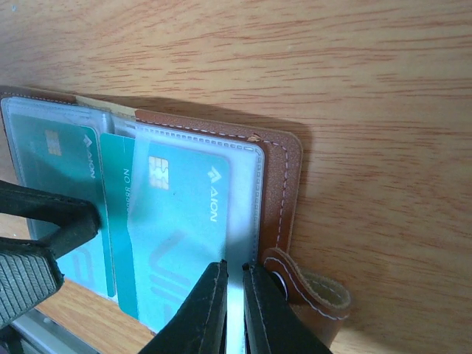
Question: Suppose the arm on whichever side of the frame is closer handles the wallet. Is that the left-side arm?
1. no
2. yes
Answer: 2

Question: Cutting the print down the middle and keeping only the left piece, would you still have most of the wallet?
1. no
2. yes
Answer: 2

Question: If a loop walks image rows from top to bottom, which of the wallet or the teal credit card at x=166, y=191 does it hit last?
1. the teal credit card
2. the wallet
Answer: 1

